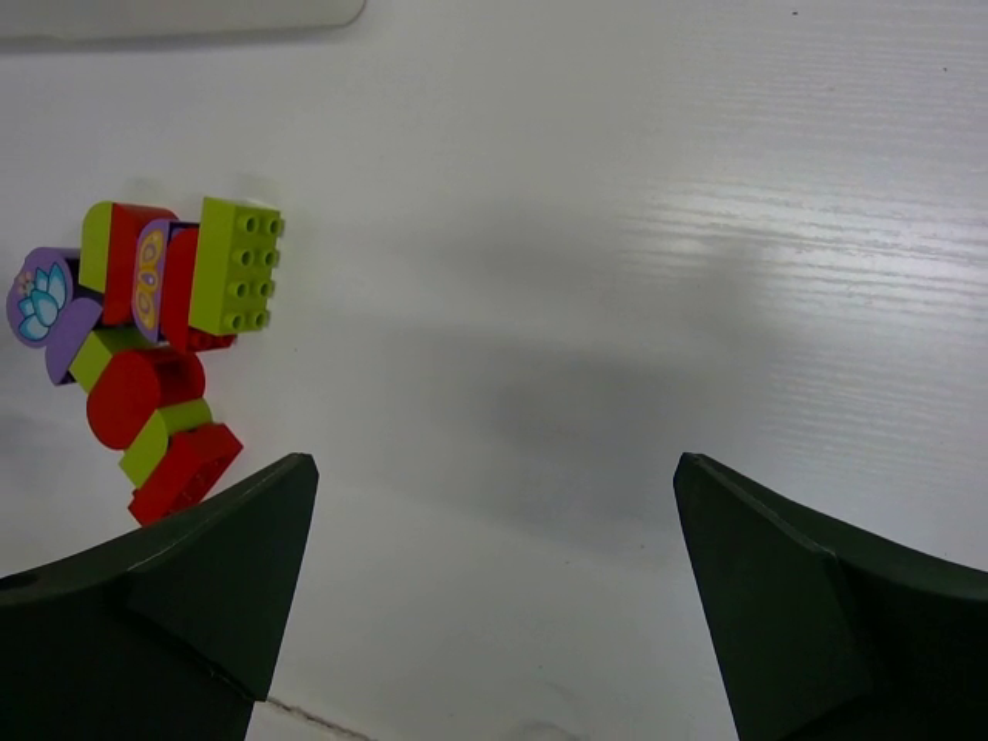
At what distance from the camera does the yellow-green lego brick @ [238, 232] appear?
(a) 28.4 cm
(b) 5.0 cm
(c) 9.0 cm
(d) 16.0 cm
a
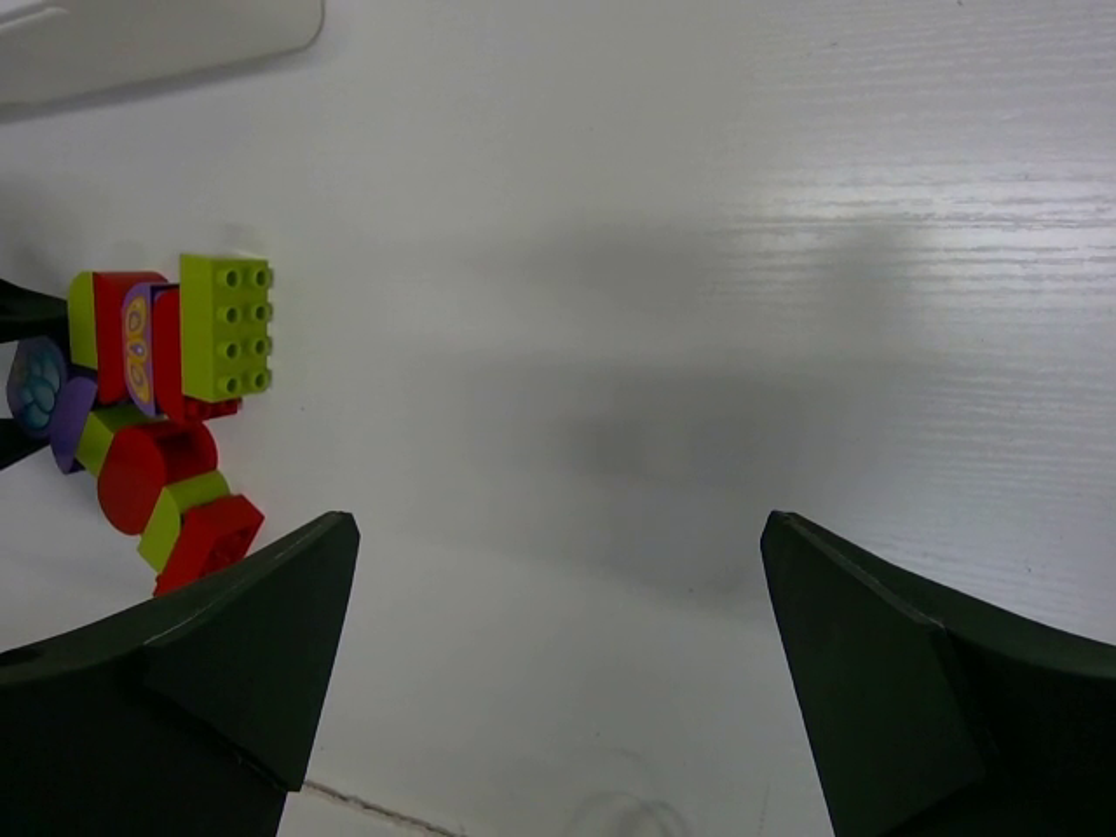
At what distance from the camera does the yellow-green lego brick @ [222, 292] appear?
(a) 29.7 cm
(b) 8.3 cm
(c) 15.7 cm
a
